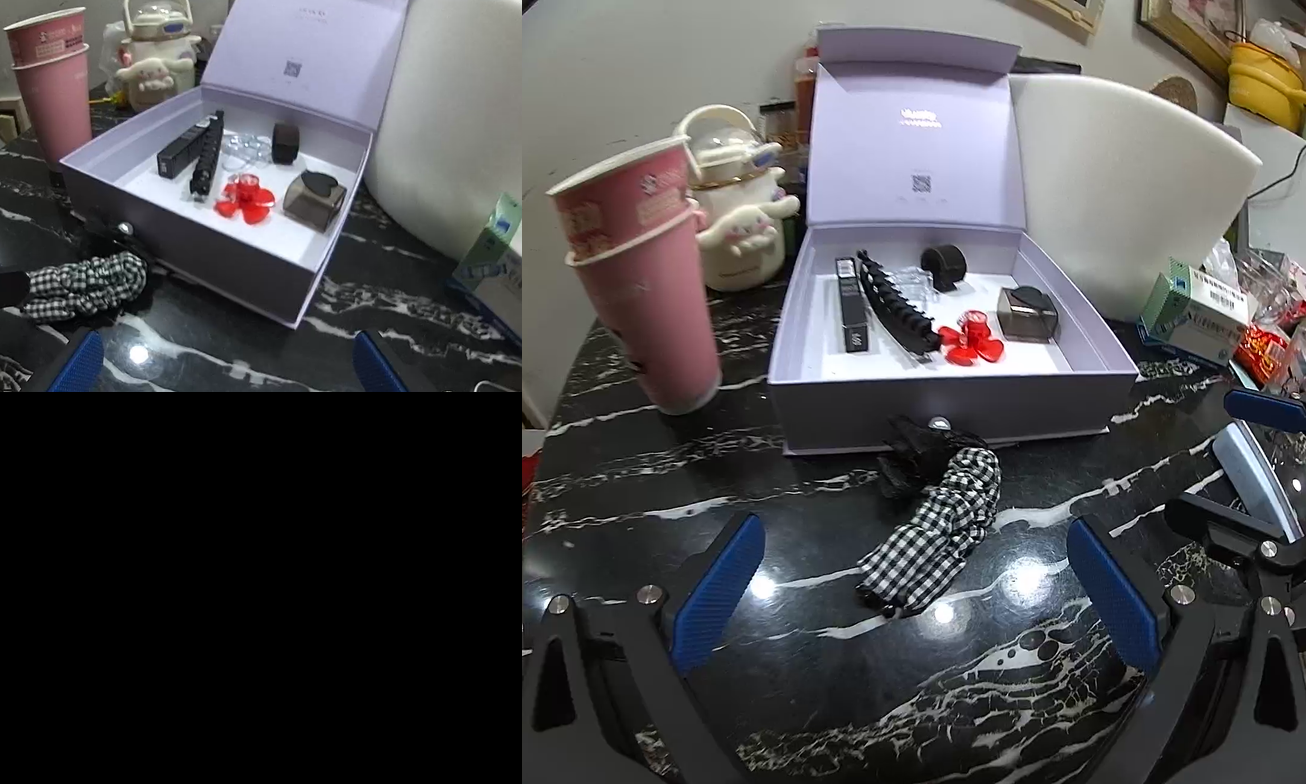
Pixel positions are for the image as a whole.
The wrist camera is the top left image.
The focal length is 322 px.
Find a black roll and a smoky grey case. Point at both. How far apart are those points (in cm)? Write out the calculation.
Black roll: pixel (286, 144), depth ≈ 32.3 cm
Smoky grey case: pixel (313, 195), depth ≈ 26.1 cm
Offset across the image ≈ 6.3 cm
Depth offset = 32.3 - 26.1 = 6.2 cm
Straight-line distance = sqrt(offset across the image^2 + depth offset^2) = sqrt(6.3^2 + 6.2^2) = 8.8 cm
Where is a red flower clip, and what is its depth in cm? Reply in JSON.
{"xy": [247, 197], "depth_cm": 27.8}
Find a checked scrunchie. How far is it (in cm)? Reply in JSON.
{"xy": [89, 281], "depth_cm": 19.2}
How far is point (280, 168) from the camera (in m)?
0.341
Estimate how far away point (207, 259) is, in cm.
21.1
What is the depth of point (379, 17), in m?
0.286
